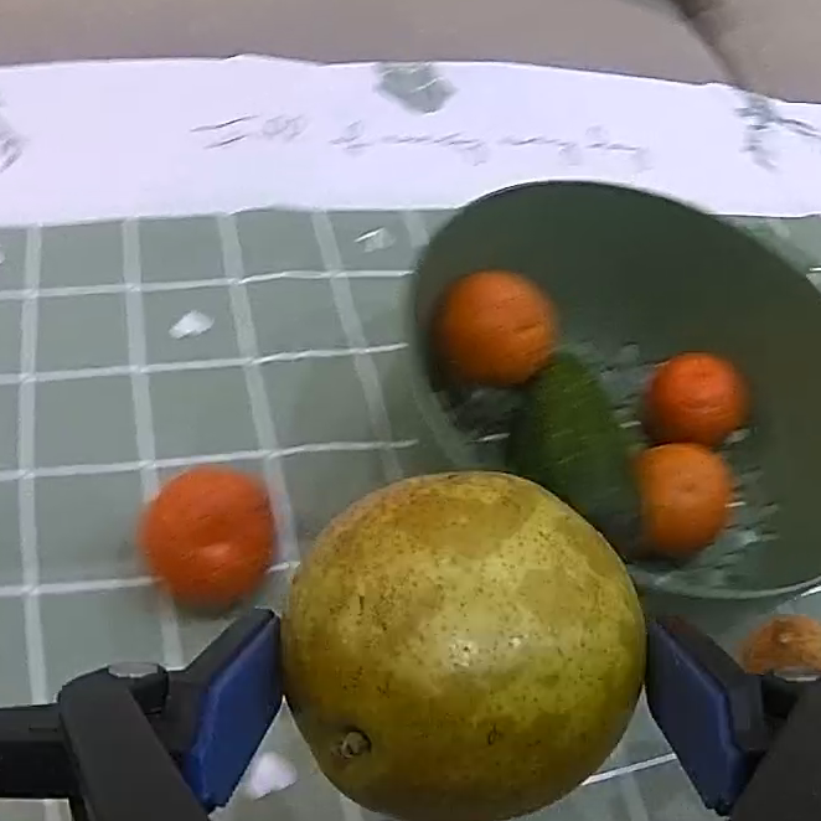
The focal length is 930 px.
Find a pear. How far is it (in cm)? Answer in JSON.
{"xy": [464, 650], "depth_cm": 12.3}
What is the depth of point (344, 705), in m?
0.125
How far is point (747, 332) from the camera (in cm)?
40.0
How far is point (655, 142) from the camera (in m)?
0.575
